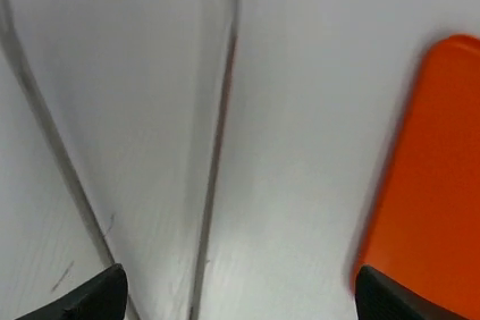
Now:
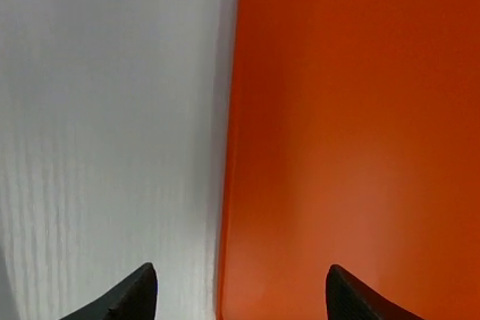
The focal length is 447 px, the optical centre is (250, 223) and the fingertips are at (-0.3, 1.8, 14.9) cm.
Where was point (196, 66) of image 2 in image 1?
[383, 102]
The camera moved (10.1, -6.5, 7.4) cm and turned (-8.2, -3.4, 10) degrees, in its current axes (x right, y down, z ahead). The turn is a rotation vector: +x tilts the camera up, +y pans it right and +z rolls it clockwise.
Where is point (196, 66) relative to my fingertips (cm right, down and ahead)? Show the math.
In image 1: (383, 102)
Lens distortion: small
Corrected for the turn = (383, 102) rotated by (8.2, 3.4, -10) degrees = (390, 1)
Disparity in x = 390 - 196 = 194 px
Pixels from centre = 390 - 250 = 140 px
Depth = (focal length · move right - pixels from centre · move ahead) / disparity = (447 · 10.1 - 140 · 7.4) / 194 = (4514.7 - 1036) / 194 = 3478.7 / 194 = 17.9 cm
Right of the camera = (x - centre x) · depth / focal length = (196 - 250) · 17.9 / 447 = -2.2 cm
Down from the camera = (y - centre y) · depth / focal length = (66 - 223) · 17.9 / 447 = -6.3 cm
Offset = (right, down, depth) - fingertips = (-2.2, -6.3, 17.9) - (-0.3, 1.8, 14.9) = (-1.9, -8.1, 3.0) cm
If I closed now, would that point be between the fingertips? no
